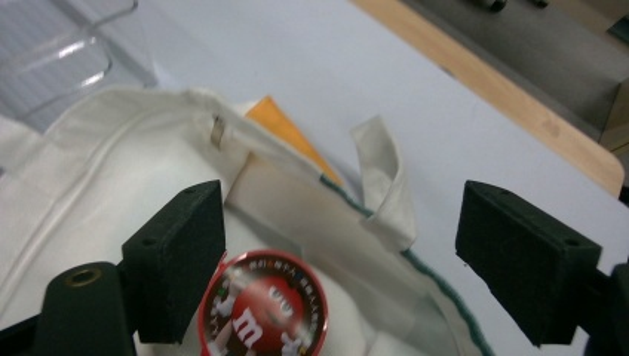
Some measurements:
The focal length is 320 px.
Distance from camera to the spot at pixel (577, 287): does it exceed 40 mm? Yes or no? Yes.
Distance from camera to the spot at pixel (442, 30): does it exceed 3300 mm? Yes or no? No.
Distance from camera to the spot at pixel (334, 289): does it exceed 400 mm? Yes or no? No.
Distance from camera to the spot at pixel (469, 291): does it exceed 170 mm? Yes or no? Yes.
